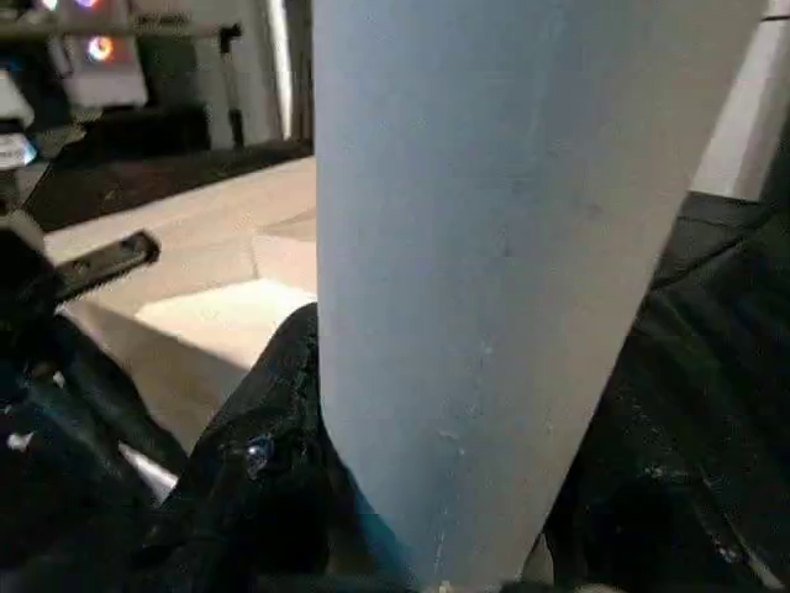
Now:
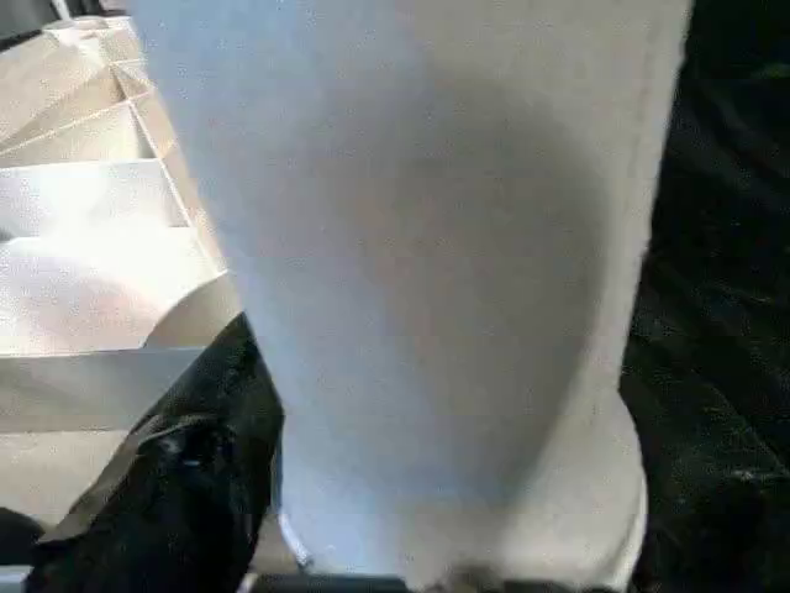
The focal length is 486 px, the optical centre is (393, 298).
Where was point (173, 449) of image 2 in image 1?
on the gripper
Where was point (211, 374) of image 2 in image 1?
on the gripper
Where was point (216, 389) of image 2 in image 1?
on the gripper
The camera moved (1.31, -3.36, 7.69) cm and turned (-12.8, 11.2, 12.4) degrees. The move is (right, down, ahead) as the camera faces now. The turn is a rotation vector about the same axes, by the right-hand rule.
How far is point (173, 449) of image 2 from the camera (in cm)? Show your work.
Same point in image 1: it moves with the camera, so can't triangulate
Depth by eye ≈ 5.8 cm
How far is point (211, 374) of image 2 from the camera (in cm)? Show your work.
Same point in image 1: it moves with the camera, so can't triangulate
Depth by eye ≈ 7.0 cm
